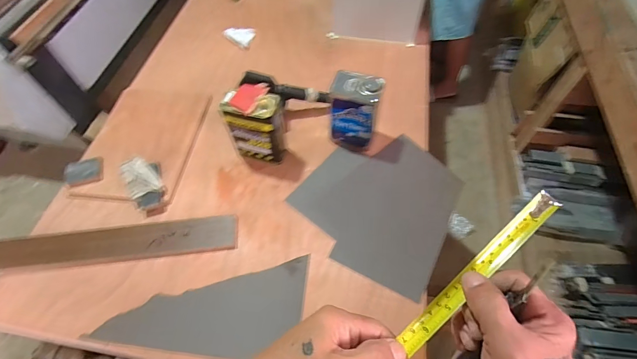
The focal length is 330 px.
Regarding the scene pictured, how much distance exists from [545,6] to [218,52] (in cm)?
131.9

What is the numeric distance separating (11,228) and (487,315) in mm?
2038

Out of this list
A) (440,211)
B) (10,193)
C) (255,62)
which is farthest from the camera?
(10,193)

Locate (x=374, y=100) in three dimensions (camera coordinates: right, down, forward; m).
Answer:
(0.160, -0.223, 0.931)

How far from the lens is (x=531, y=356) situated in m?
0.216

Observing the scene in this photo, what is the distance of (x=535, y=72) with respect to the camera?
1296 millimetres

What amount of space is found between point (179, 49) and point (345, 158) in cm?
78.8

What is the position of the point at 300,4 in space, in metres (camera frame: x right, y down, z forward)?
(-0.081, -0.810, 1.520)

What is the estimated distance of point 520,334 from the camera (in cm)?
22.1

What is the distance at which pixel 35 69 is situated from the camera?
125.6 centimetres

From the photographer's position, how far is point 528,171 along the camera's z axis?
1.267m

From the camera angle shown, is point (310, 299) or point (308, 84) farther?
point (308, 84)

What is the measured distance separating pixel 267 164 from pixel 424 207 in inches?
20.88

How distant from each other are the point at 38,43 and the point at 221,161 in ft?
2.740

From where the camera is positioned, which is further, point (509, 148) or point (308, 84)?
point (509, 148)

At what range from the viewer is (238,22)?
141.2cm

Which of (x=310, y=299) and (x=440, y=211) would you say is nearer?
(x=310, y=299)

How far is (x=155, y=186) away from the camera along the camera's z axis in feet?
3.343

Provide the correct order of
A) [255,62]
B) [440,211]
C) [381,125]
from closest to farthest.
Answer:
[440,211], [381,125], [255,62]

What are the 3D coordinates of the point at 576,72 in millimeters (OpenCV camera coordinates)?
(826, -343, 1047)

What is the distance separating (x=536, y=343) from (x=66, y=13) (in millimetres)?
1775

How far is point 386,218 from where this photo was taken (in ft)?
3.453

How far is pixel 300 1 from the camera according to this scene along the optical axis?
5.011 ft
